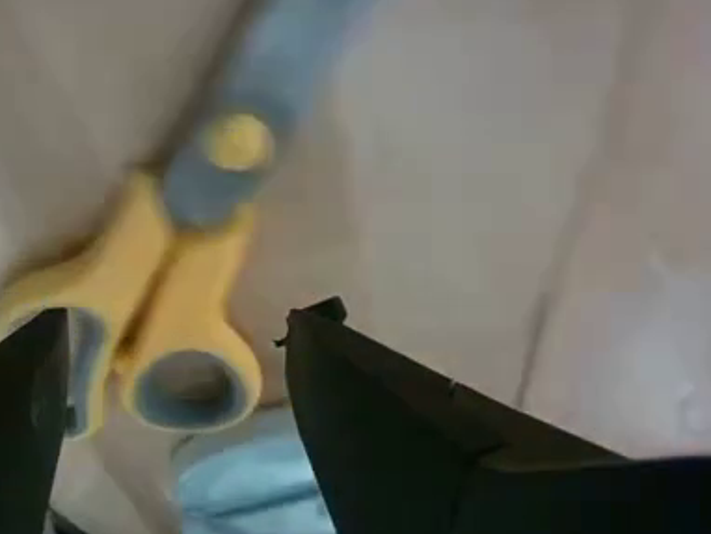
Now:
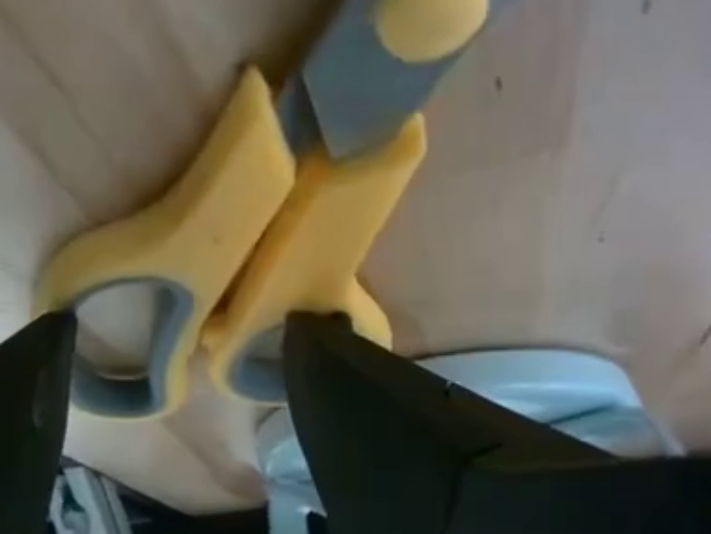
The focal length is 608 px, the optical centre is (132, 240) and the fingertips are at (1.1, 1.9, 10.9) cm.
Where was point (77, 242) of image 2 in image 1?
[25, 277]
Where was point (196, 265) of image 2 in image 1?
[106, 301]
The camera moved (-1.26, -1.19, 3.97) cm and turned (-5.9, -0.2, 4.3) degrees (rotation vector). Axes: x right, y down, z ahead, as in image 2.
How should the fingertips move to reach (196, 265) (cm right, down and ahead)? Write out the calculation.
In image 1: (106, 301)
Lens distortion: small
With the camera's turn undone = (106, 301) rotated by (5.9, 0.2, -4.3) degrees = (111, 240)
Disparity in x = 111 - 196 = -85 px
Pixels from centre = 111 - 132 = -21 px
Depth = (focal length · move right - pixels from centre · move ahead) / disparity = (608 · (-1.26) - (-21) · 3.97) / (-85) = (-766.08 - (-83.37)) / (-85) = -682.71 / (-85) = 8.0 cm
Right of the camera = (x - centre x) · depth / focal length = (196 - 132) · 8.0 / 608 = 0.8 cm
Down from the camera = (y - centre y) · depth / focal length = (265 - 240) · 8.0 / 608 = 0.3 cm
Offset = (right, down, depth) - fingertips = (0.8, 0.3, 8.0) - (1.1, 1.9, 10.9) = (-0.3, -1.6, -2.9) cm
Between the fingers? no
